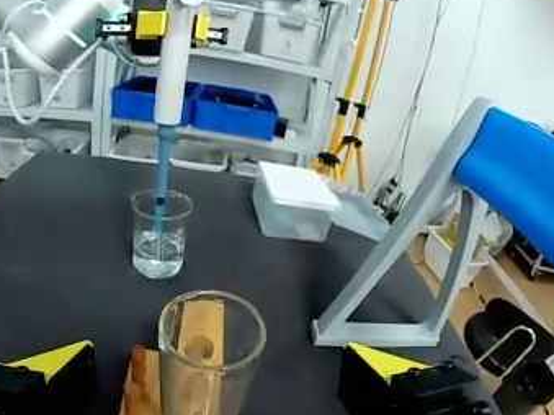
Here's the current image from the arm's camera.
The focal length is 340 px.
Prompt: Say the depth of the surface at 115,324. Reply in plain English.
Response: Approximately 28.6cm.

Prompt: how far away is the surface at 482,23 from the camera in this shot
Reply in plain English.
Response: Approximately 212.4cm.

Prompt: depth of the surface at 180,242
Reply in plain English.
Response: About 35.6cm.

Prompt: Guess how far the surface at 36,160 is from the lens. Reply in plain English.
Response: That's 53.3cm.

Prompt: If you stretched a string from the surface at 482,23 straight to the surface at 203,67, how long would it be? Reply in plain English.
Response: It comes to 223.8cm.

